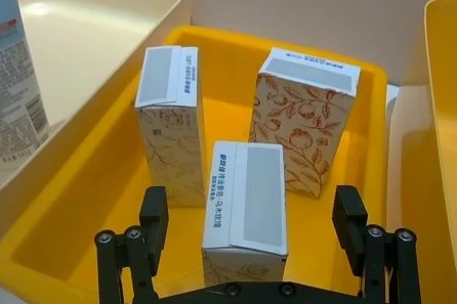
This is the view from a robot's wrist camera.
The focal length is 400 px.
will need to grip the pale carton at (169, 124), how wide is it Close to 35 millimeters.
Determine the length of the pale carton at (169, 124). I'd guess 100 millimeters.
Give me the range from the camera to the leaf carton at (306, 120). I'd estimate 260 millimeters.
